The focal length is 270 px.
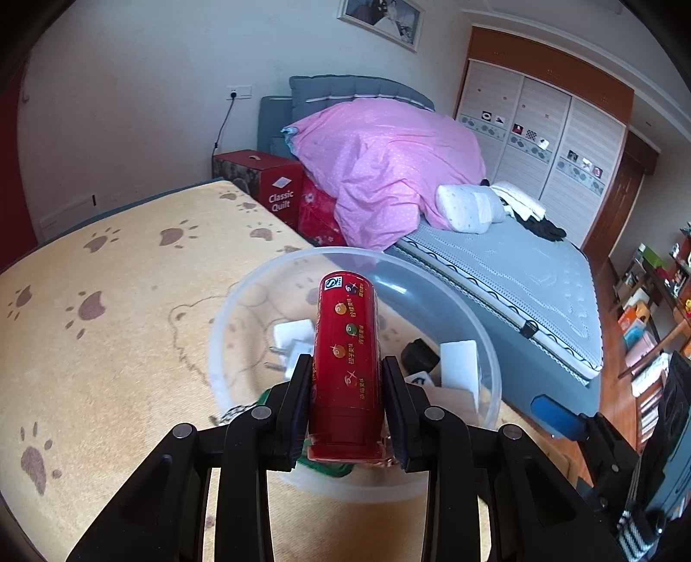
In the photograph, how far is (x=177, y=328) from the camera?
198 mm

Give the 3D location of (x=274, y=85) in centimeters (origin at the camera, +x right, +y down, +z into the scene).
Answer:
(-46.2, -134.9, 130.0)

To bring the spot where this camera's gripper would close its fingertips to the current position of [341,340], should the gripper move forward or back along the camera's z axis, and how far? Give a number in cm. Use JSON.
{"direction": "back", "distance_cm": 2.0}

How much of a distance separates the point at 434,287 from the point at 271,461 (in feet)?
0.757

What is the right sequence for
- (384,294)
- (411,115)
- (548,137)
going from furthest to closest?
(548,137) > (411,115) > (384,294)

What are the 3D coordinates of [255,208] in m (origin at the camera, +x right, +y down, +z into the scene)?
(-0.139, -0.129, 0.376)

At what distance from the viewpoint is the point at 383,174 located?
103.5cm

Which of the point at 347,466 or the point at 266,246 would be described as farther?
the point at 266,246

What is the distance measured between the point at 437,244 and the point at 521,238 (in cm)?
79.6

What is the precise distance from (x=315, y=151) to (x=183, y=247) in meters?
1.202

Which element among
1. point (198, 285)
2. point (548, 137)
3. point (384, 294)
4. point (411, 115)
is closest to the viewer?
point (198, 285)

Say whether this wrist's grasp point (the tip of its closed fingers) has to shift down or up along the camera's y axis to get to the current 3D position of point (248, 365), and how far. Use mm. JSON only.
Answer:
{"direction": "down", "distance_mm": 21}

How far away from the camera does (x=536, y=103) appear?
2.046 m

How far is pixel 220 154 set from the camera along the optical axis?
1305 millimetres

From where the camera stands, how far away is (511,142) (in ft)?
8.382

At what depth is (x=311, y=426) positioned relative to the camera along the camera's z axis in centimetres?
9.2

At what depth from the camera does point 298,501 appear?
0.125 metres

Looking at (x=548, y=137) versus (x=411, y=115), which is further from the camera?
(x=548, y=137)

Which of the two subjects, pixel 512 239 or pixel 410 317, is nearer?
pixel 410 317

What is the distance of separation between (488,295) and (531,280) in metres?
0.343

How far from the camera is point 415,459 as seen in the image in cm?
6.6

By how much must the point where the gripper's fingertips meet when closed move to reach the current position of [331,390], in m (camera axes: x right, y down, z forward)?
(-0.005, 0.002, -0.033)

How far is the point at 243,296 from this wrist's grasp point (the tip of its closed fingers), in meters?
0.111

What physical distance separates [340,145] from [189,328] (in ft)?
3.955

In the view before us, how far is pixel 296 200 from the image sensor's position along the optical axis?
1377 mm

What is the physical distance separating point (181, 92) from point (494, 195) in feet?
6.364

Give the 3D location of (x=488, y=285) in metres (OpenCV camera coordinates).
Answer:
(0.561, -0.029, 0.942)
